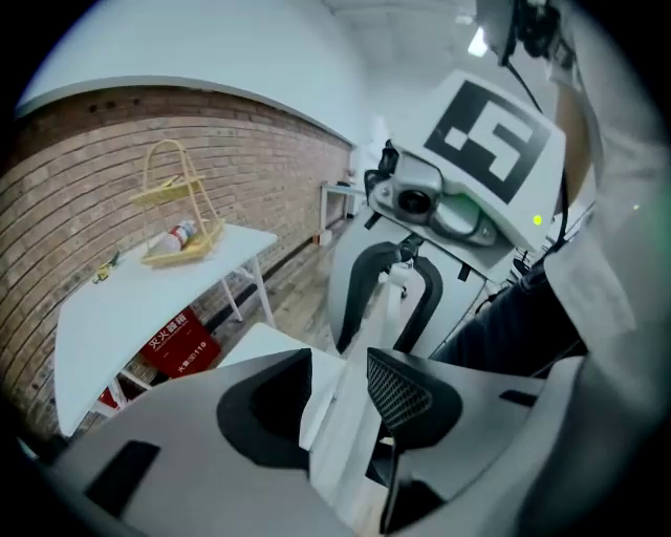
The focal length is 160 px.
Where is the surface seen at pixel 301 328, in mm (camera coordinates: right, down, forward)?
(-259, 411, 1097)

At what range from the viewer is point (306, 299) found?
1328mm

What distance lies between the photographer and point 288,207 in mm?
1454

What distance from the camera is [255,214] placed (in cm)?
109.0

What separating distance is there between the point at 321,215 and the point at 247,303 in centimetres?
151.4

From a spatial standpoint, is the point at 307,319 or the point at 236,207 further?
the point at 307,319

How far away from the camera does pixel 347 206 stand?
3055 mm

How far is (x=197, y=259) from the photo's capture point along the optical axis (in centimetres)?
38.0

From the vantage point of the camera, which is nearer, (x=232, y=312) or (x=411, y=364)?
(x=411, y=364)

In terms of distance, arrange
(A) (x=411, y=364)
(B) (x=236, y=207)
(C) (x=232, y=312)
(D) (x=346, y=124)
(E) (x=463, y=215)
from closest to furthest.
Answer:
(A) (x=411, y=364) < (E) (x=463, y=215) < (B) (x=236, y=207) < (C) (x=232, y=312) < (D) (x=346, y=124)

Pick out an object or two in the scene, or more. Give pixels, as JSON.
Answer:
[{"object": "thin backrest", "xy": [333, 435]}]

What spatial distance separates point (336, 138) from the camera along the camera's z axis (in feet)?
5.984

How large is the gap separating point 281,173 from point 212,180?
64.7cm

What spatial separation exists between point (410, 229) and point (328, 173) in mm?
2333

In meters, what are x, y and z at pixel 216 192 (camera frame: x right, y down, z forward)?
(-0.703, -0.466, 0.737)

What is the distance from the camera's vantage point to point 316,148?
1.514m

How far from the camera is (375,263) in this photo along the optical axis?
0.441ft

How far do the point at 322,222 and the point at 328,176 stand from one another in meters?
0.668
